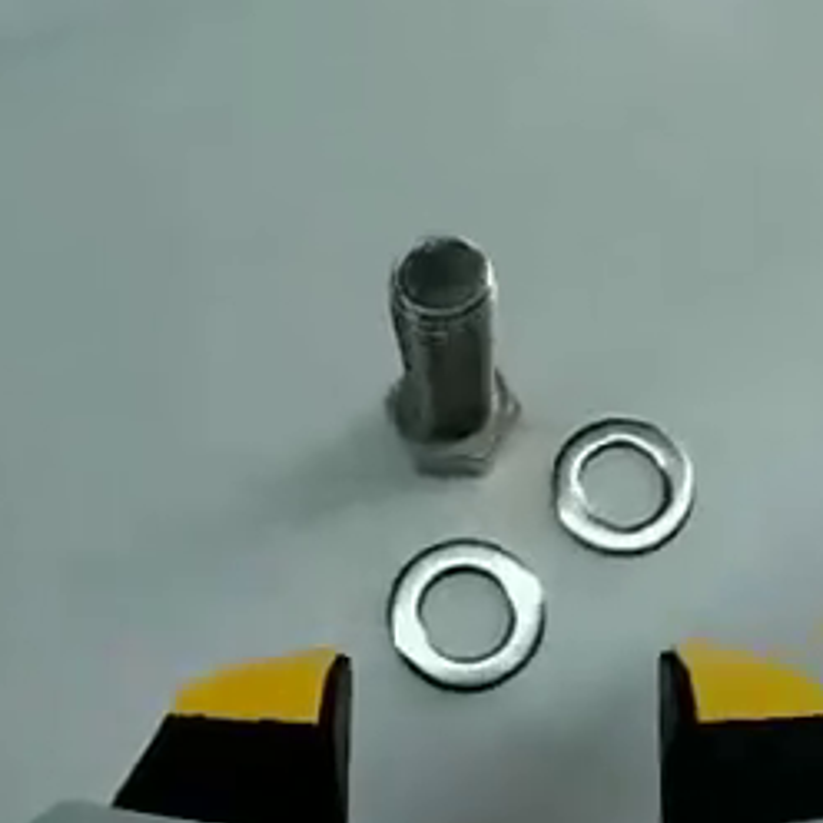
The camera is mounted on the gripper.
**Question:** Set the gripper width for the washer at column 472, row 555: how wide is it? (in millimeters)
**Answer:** 36 millimeters.

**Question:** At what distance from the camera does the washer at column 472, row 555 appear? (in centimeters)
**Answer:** 16 centimeters.

